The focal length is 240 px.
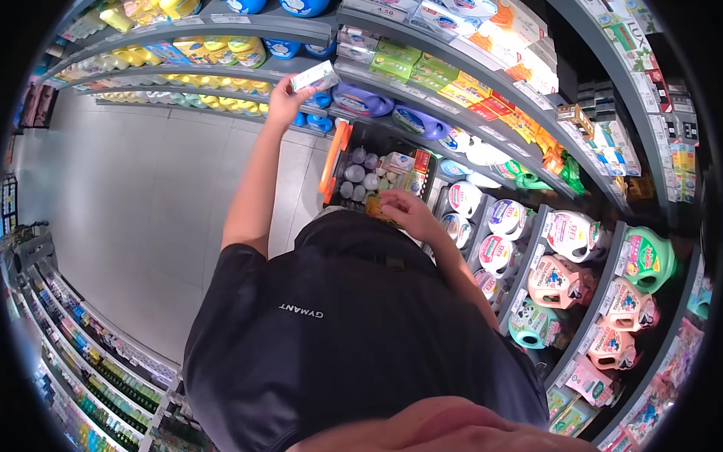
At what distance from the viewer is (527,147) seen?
25.49 inches

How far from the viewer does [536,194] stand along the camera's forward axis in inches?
42.20

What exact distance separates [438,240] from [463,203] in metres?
1.028

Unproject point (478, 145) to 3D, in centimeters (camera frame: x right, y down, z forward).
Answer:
(49.9, -34.2, 88.1)

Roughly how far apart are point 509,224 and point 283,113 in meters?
1.026

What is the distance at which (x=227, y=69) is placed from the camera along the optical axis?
581mm

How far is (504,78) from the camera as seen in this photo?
1.047 feet

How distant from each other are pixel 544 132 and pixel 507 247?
22.53 inches

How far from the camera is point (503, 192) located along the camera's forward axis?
131.1 centimetres

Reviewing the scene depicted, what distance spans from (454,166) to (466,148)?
15.07 inches

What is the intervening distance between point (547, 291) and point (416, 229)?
26.90 inches

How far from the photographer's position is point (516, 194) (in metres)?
1.239

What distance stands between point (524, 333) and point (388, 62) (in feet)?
3.393

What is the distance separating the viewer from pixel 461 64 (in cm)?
32.4

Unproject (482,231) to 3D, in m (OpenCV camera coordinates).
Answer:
(0.626, 0.029, 1.107)

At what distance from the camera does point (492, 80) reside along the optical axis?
336 millimetres

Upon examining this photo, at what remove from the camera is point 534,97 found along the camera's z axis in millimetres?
323

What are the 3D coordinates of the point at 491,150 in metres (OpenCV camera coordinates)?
(0.577, -0.332, 0.892)
